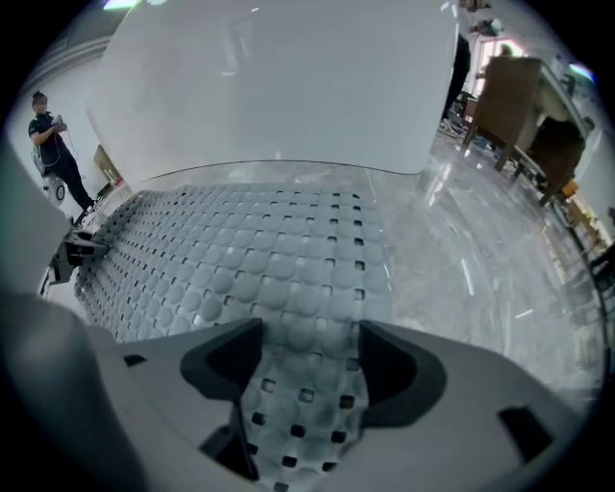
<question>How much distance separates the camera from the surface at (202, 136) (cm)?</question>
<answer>25.3 cm.</answer>
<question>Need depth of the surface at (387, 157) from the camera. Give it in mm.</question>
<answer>218 mm.</answer>
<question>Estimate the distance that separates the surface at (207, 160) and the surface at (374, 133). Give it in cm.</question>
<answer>40.5 cm.</answer>
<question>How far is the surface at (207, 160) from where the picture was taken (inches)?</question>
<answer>12.3 in.</answer>
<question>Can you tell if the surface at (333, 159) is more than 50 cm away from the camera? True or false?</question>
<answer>False.</answer>
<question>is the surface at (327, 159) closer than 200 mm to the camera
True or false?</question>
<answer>False.</answer>
